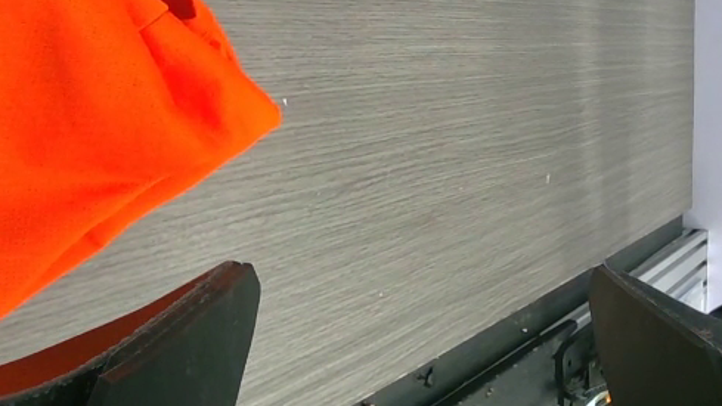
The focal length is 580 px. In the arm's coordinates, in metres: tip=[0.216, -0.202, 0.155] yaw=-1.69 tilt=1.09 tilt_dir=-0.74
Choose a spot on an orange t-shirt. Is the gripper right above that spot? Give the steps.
Orange t-shirt: at (107, 92)
Going straight down, the gripper lands at: (172, 230)
Gap right in the image: about -0.041 m
Gap up in the image: about 0.050 m
Image right, in the arm's axes = (cos(yaw), sin(yaw)) = (cos(-1.69), sin(-1.69)) = (-0.119, -0.993)
Image up, in the arm's axes = (-sin(yaw), cos(yaw)) = (0.993, -0.119)
Move = gap right * image right + gap up * image up = -0.041 * (-0.119, -0.993) + 0.050 * (0.993, -0.119) = (0.055, 0.035) m
New position = tip + move = (0.216, -0.202) + (0.055, 0.035) = (0.271, -0.167) m
Length of the move = sqrt(0.055^2 + 0.035^2) = 0.065 m
Lined up (within 0.02 m)? 0.065 >= 0.02, so no
